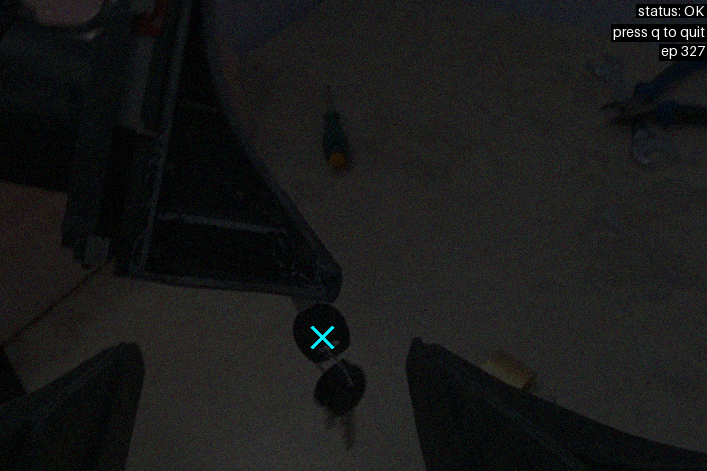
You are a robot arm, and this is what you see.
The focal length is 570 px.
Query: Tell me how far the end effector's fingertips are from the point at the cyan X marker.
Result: My estimate: 0.088m.
